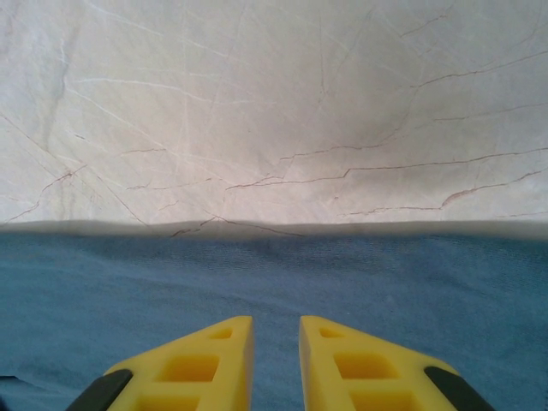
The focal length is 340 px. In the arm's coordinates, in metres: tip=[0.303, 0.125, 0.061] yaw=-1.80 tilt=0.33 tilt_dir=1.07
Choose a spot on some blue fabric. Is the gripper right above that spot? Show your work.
Blue fabric: pixel (88, 301)
Spot straight below the gripper: (312, 250)
Gap right in the image ≈ -0.135 m
Gap up in the image ≈ -0.058 m
Image right, in the arm's axes = (cos(yaw), sin(yaw)) = (cos(-1.80), sin(-1.80)) = (-0.227, -0.974)
Image up, in the arm's axes = (-sin(yaw), cos(yaw)) = (0.974, -0.227)
Move = gap right × image right + gap up × image up = -0.135 × (-0.227, -0.974) + (-0.058) × (0.974, -0.227) = (-0.026, 0.145) m
New position = tip + move = (0.303, 0.125) + (-0.026, 0.145) = (0.277, 0.270) m
Distance to move = √((-0.026)² + 0.145²) = 0.147 m
Lined up (within 0.02 m)? 0.147 ≥ 0.02, so no
